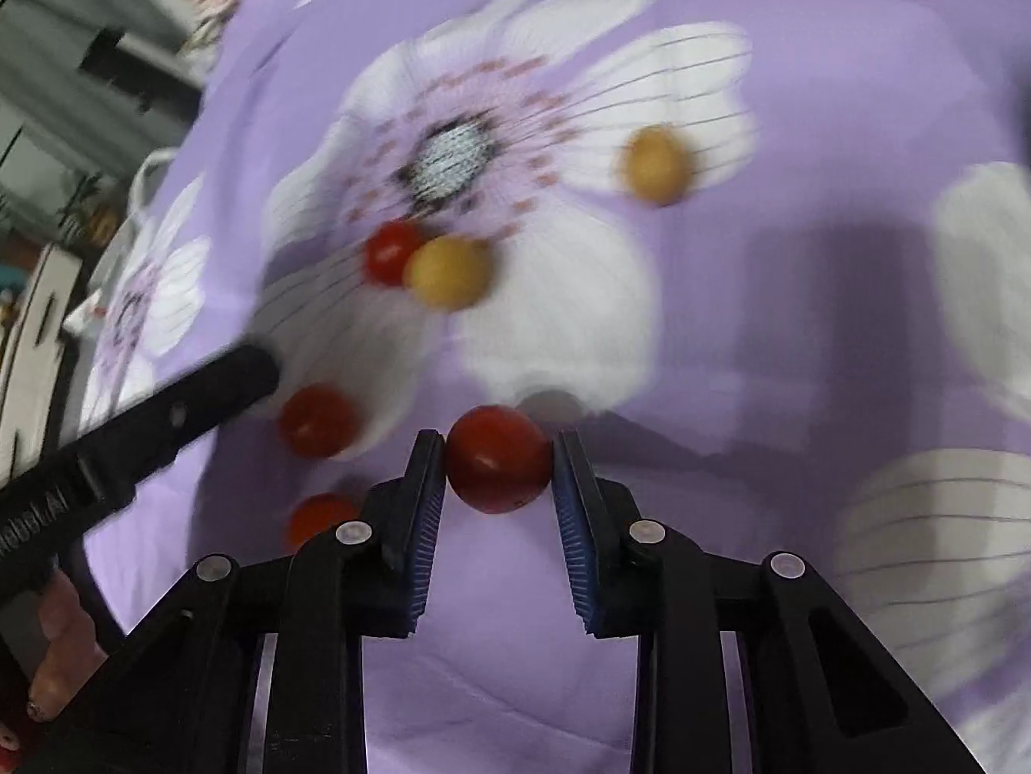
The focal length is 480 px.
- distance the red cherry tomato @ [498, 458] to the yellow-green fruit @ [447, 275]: 69 millimeters
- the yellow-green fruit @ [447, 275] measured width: 30 millimeters
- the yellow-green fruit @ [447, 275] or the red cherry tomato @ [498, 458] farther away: The yellow-green fruit
